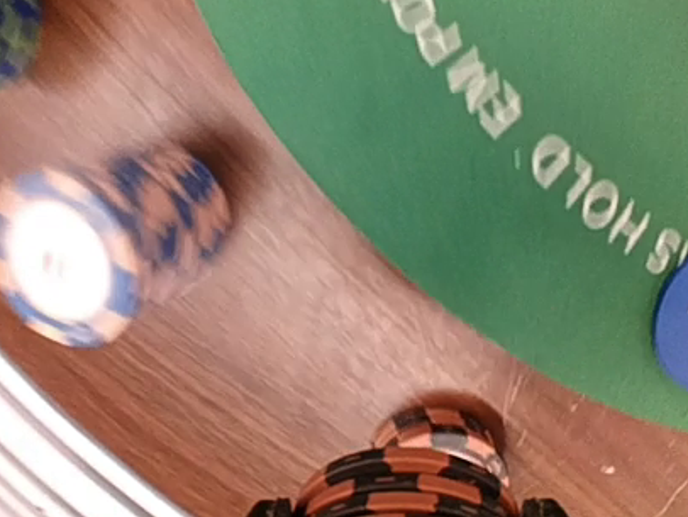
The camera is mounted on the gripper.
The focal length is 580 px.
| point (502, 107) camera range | 14 cm. |
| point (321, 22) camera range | 14 cm. |
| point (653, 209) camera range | 14 cm. |
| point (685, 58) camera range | 13 cm. |
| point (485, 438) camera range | 16 cm. |
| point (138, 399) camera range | 18 cm. |
